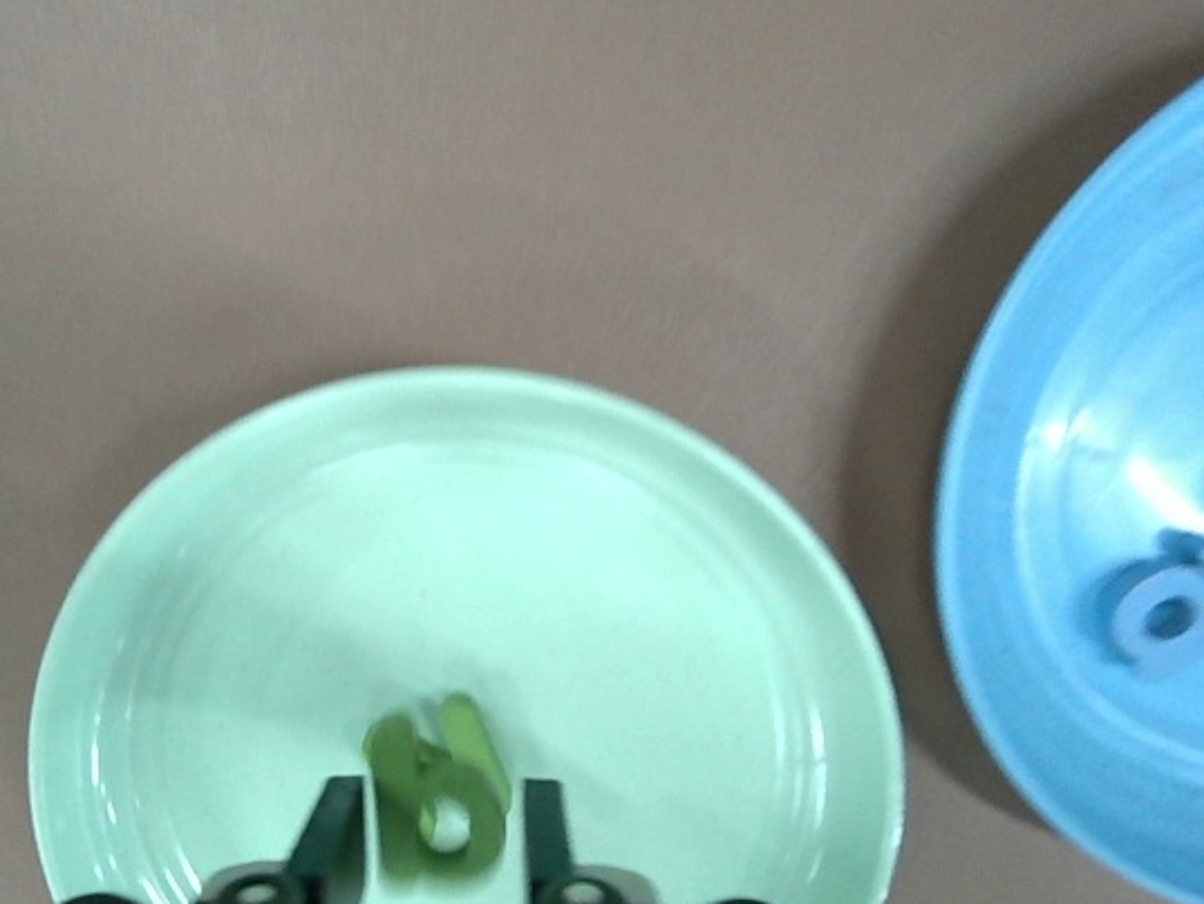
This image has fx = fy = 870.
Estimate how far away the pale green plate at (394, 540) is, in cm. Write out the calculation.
True size: about 18.1 cm
Edge pixels: (54, 628), (885, 674)
Size in the image = sqrt((885 - 54)^2 + (674 - 628)^2) = 832 px
Distance = focal length * true size / size in the image = 870 * 18.1 / 832 = 18.9 cm
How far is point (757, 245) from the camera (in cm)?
19.5
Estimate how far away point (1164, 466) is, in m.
0.198
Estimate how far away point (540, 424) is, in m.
0.190
